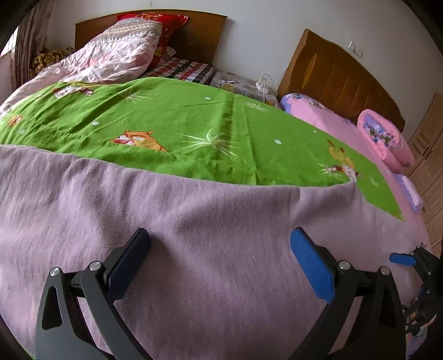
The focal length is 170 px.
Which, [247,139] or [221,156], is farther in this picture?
[247,139]

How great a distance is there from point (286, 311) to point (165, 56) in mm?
1373

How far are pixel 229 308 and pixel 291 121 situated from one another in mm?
376

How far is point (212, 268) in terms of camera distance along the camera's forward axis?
0.101 m

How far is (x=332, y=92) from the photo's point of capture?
1058 millimetres

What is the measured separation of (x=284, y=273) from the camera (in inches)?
4.32

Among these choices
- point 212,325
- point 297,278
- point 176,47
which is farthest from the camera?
point 176,47

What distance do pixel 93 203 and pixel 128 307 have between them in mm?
78

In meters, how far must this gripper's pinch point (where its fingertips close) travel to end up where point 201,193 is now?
0.030

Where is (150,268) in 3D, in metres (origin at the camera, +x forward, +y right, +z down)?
(0.092, -0.044, 0.054)

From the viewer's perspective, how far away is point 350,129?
0.983 metres

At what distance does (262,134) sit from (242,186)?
155mm

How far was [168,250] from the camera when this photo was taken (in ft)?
0.334

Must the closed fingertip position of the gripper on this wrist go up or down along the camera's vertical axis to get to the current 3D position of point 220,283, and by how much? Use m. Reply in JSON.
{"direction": "down", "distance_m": 0.030}

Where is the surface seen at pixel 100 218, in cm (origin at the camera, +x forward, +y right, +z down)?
(9.8, -8.4, 2.5)

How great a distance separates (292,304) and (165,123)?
246 mm

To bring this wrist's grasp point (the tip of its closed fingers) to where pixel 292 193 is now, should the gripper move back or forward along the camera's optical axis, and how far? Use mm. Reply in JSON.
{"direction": "forward", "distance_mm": 28}

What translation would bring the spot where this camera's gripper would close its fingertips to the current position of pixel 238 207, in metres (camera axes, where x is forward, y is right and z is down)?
(0.001, 0.014, -0.016)

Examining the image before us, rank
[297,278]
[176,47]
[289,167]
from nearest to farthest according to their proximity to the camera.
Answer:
1. [297,278]
2. [289,167]
3. [176,47]

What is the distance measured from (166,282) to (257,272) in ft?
0.200

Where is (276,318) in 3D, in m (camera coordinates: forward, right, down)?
(0.088, 0.040, 0.096)

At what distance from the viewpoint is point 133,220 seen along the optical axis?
10.7 centimetres

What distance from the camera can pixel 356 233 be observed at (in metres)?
0.172

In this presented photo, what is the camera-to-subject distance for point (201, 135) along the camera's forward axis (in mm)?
215

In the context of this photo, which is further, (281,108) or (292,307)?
(281,108)

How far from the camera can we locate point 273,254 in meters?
0.119

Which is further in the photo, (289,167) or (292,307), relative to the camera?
(289,167)
